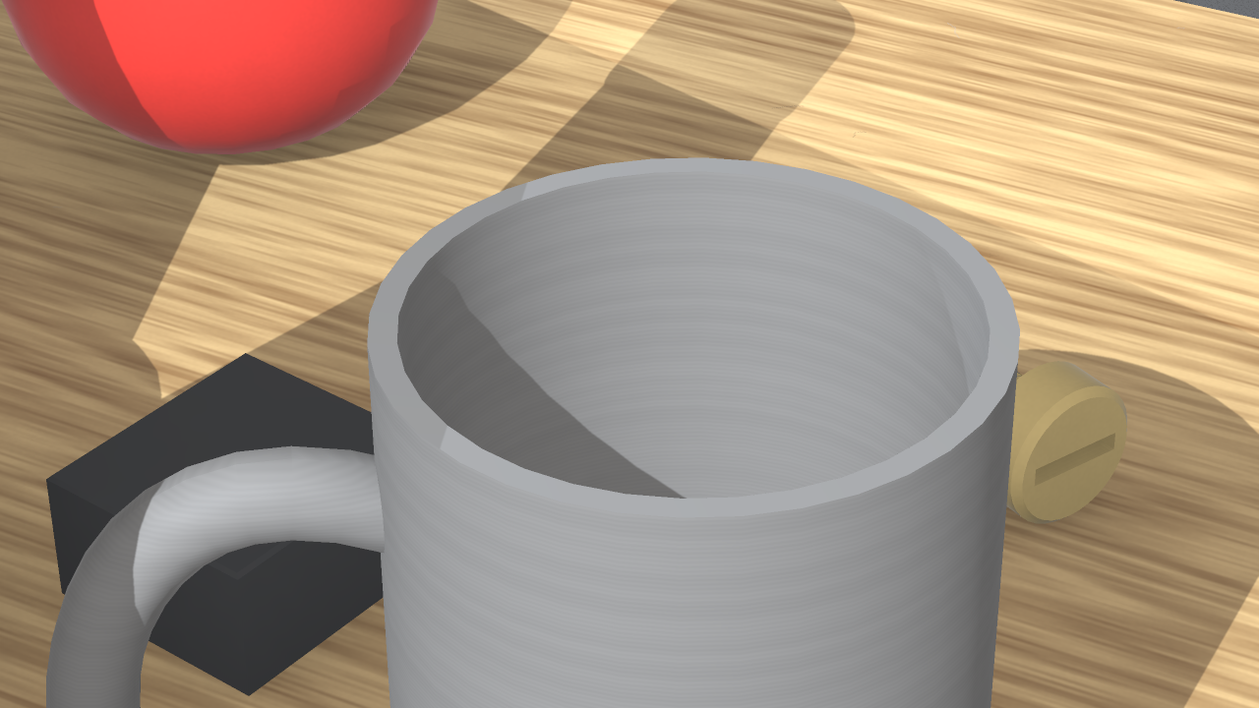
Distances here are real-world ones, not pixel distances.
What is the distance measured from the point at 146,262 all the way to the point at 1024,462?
0.522 ft

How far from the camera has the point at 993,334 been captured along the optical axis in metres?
0.307

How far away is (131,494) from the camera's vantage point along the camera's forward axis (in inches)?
16.64

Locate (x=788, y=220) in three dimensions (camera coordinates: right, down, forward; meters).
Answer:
(0.017, -0.015, 0.336)

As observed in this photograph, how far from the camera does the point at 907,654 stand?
30.1cm

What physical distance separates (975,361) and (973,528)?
0.024 metres

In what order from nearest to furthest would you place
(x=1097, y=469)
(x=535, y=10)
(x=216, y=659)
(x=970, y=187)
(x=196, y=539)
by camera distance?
(x=196, y=539) < (x=216, y=659) < (x=1097, y=469) < (x=970, y=187) < (x=535, y=10)

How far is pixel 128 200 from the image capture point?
52.9cm

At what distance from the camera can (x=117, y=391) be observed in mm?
481

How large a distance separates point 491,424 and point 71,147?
0.224m

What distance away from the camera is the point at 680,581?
28.7 centimetres

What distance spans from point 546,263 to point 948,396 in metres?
0.046

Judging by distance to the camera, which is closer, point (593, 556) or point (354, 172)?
point (593, 556)

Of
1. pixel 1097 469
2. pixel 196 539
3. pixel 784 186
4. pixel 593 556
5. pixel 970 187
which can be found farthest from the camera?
pixel 970 187

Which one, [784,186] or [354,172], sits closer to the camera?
[784,186]

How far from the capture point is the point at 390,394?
0.982 feet

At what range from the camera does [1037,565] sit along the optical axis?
443mm

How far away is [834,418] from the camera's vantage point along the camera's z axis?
0.347m

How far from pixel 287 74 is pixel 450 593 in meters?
0.222

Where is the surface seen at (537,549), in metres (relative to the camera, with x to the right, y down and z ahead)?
(-0.009, 0.018, 0.289)

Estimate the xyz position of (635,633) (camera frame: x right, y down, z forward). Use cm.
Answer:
(0.1, 2.7, 29.1)

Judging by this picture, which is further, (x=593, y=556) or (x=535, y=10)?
(x=535, y=10)
